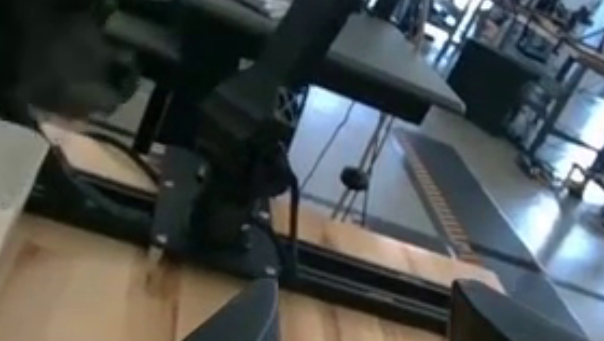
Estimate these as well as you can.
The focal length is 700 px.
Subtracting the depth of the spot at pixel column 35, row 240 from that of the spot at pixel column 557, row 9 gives 4.44 m.
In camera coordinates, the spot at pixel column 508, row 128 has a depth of 5.09 m.
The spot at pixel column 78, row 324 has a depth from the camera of 0.52 m.
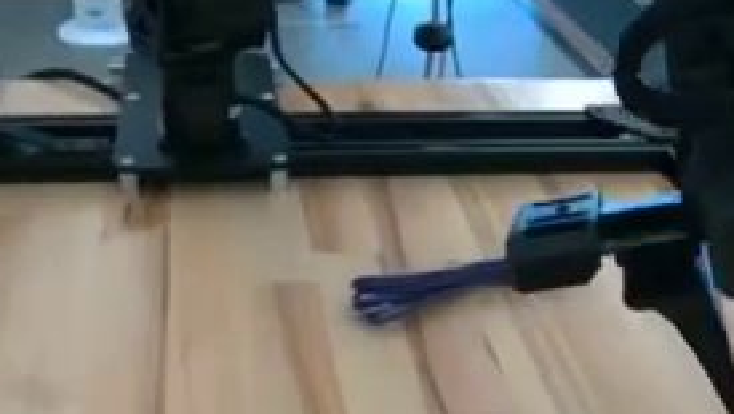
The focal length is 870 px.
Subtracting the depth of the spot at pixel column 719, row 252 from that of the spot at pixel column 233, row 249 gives 0.32 m.
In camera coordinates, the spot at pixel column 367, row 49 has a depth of 3.10 m.
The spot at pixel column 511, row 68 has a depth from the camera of 3.09 m.
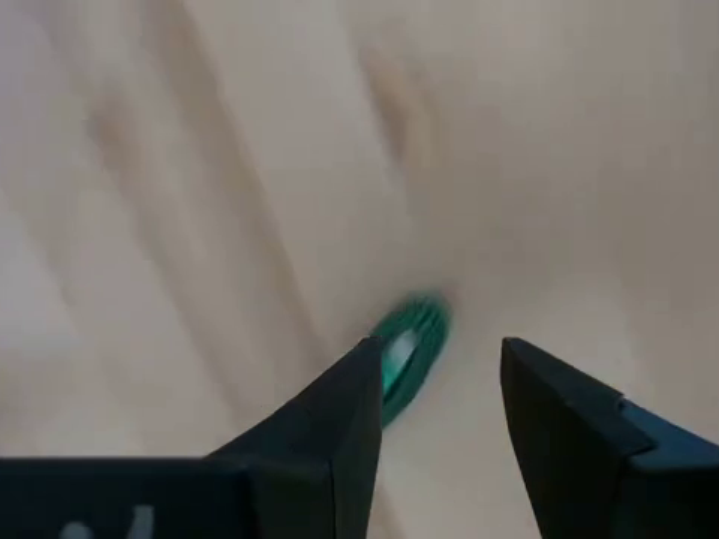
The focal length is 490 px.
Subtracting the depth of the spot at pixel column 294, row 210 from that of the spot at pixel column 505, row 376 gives -0.05 m.
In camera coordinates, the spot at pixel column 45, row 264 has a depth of 0.19 m.
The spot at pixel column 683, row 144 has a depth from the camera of 0.11 m.
